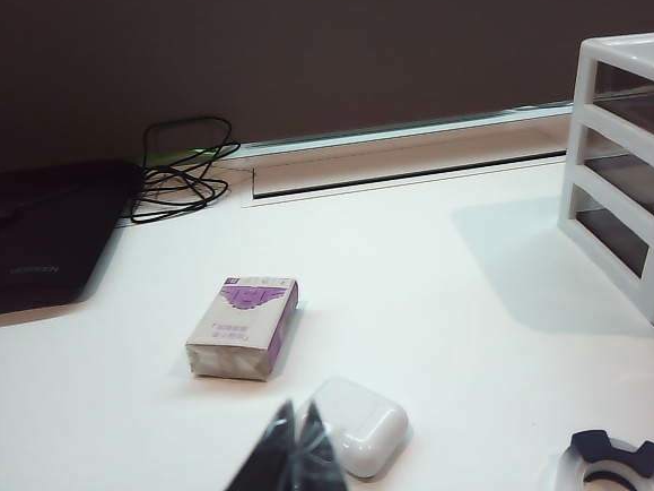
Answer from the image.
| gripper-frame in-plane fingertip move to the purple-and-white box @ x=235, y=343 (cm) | left: 6.4, down: 14.3 |
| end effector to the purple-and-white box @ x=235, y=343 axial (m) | 0.178 |
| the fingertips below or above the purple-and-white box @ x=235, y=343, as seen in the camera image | below |
